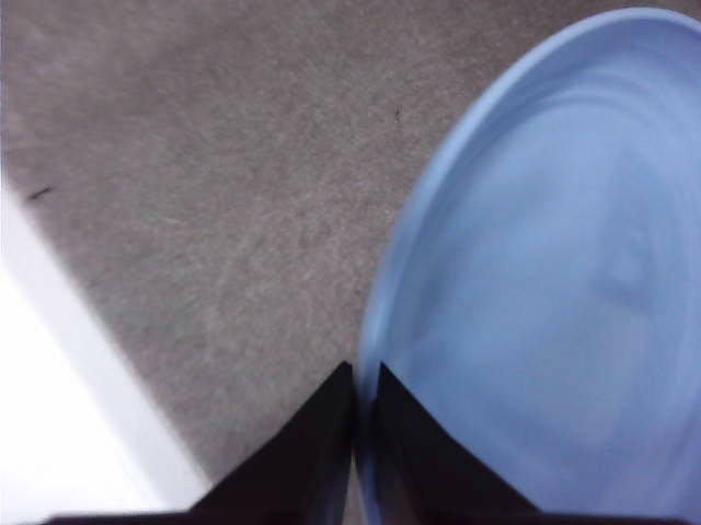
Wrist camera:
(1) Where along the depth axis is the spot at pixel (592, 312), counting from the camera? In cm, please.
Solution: 14.1cm
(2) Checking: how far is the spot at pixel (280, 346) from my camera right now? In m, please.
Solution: 0.190m
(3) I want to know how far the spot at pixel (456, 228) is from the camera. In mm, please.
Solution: 126mm
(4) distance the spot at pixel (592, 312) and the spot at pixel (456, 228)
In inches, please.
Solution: 2.0in
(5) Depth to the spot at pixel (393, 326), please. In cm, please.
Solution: 12.3cm
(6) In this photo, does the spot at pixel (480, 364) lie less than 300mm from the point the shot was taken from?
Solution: yes
